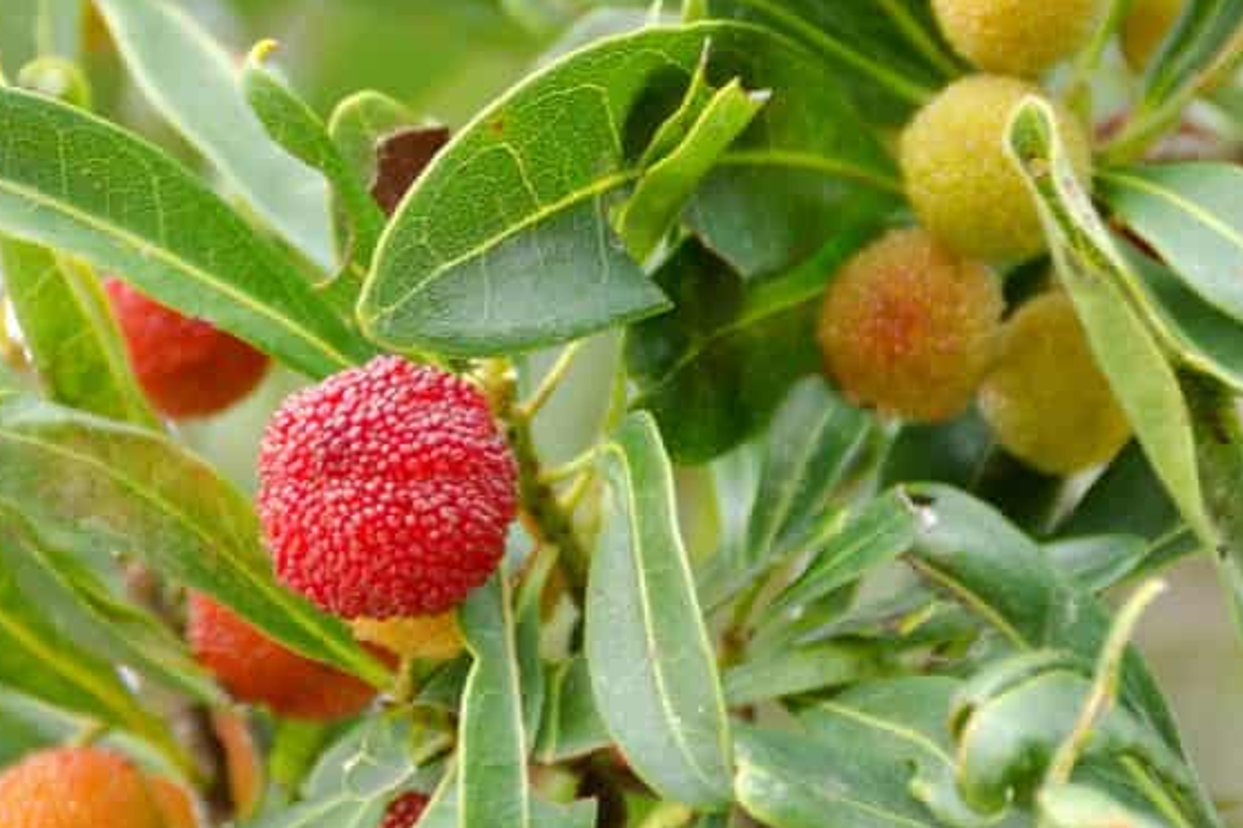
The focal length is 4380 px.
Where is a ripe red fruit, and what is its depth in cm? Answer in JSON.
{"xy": [384, 492], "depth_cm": 28.0}
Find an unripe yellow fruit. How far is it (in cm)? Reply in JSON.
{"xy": [976, 170], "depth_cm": 30.5}
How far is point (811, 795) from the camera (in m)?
0.276
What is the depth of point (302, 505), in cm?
28.3
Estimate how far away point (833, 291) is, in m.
0.310
